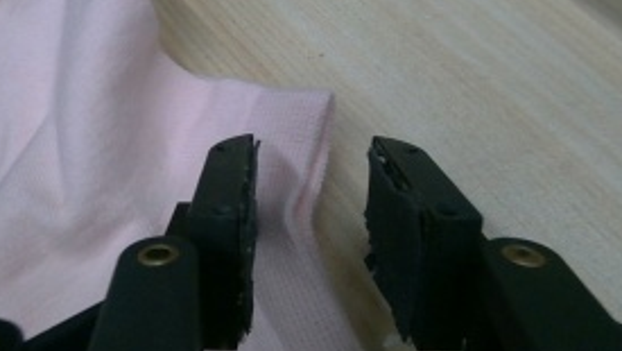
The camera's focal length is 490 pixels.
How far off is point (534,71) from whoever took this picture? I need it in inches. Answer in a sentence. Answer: Point (534,71) has a depth from the camera of 5.0 inches.
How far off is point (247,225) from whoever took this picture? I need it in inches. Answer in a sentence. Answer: Point (247,225) has a depth from the camera of 3.1 inches.
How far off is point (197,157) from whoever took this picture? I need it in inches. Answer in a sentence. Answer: Point (197,157) has a depth from the camera of 4.3 inches.
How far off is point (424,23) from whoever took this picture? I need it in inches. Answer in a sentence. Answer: Point (424,23) has a depth from the camera of 5.3 inches.
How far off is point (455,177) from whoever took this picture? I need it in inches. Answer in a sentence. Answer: Point (455,177) has a depth from the camera of 4.7 inches.
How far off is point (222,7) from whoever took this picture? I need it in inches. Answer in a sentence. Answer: Point (222,7) has a depth from the camera of 5.5 inches.
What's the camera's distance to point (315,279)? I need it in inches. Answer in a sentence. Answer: The range from the camera to point (315,279) is 4.3 inches.
